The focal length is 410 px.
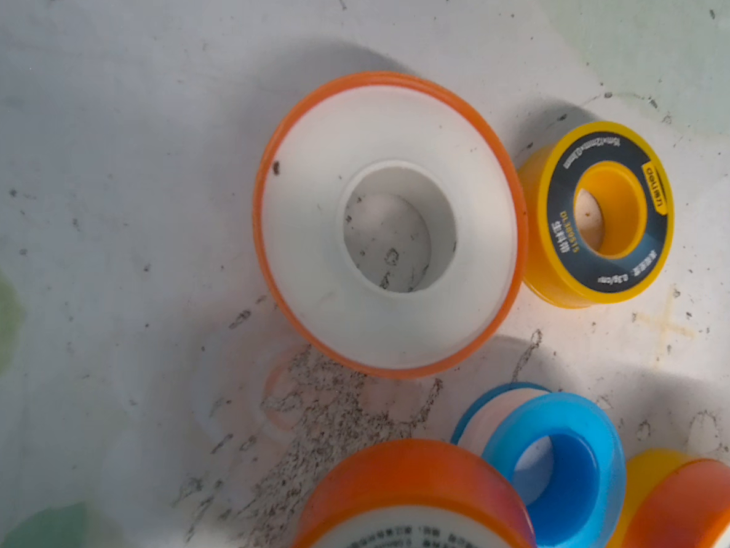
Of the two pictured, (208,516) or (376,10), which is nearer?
(208,516)

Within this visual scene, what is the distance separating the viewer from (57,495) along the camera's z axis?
112 mm

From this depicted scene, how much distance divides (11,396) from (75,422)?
0.015m

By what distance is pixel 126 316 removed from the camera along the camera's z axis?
0.119 meters

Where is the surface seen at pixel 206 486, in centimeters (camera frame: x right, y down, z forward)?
(-4.3, 5.6, 11.7)

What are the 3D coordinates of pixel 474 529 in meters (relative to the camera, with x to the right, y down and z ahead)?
(0.025, 0.055, 0.086)

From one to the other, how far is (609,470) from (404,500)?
0.252 feet

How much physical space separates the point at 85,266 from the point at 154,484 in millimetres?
56

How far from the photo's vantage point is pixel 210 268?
12.3 cm

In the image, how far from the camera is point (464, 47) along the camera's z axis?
0.143 meters

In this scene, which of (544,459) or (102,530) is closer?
(102,530)

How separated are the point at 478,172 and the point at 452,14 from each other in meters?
0.058

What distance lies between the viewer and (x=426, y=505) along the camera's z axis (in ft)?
0.284

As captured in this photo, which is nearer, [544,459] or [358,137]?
[358,137]

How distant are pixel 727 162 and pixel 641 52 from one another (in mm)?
58

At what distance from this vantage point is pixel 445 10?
14.2cm

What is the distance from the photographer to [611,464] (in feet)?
0.386

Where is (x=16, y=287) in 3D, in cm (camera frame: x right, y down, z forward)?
(-8.3, 0.4, 11.6)

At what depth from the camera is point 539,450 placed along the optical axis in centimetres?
13.2

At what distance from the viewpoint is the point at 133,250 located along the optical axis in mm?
121
